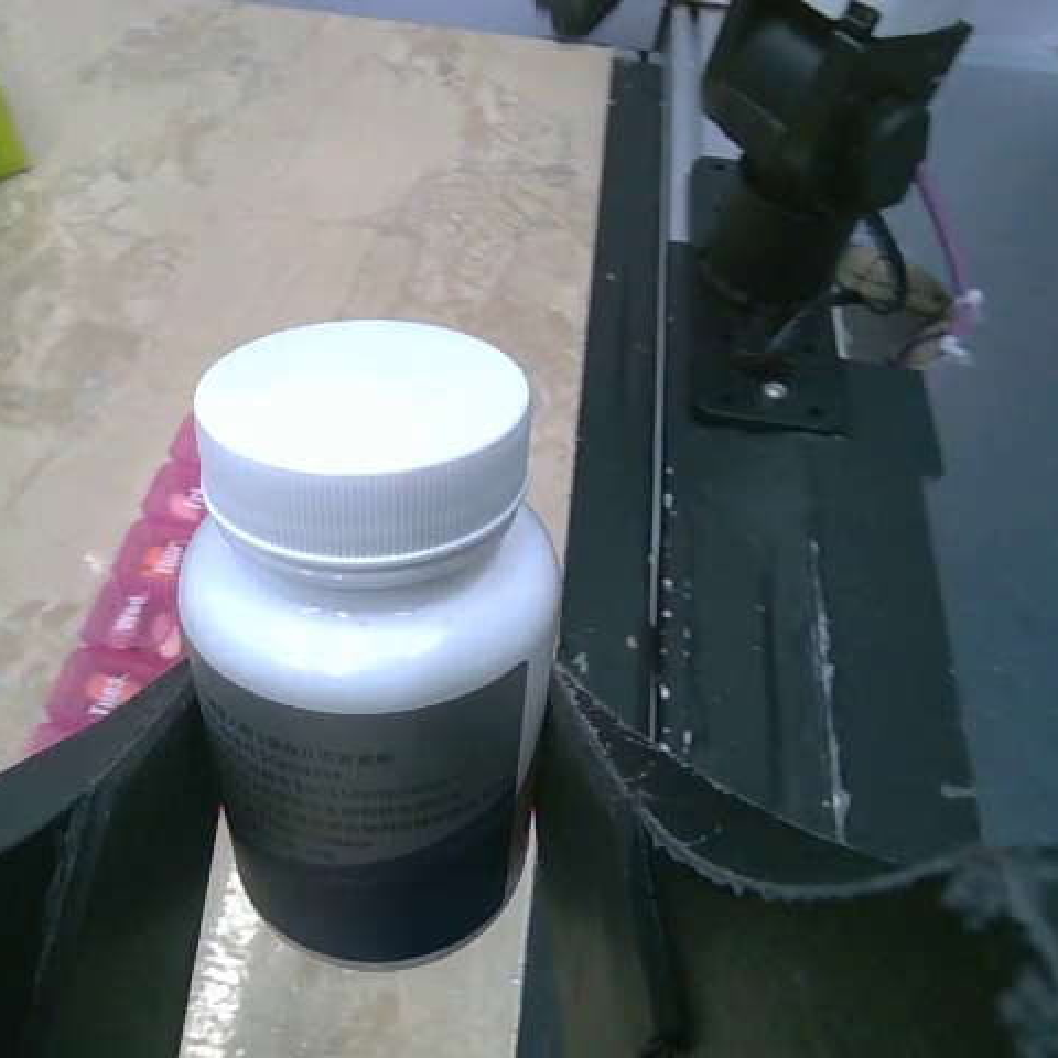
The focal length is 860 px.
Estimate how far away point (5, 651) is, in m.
0.327
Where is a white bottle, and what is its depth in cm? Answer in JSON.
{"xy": [369, 638], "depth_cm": 9.2}
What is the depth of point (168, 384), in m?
0.403
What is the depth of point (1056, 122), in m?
0.530
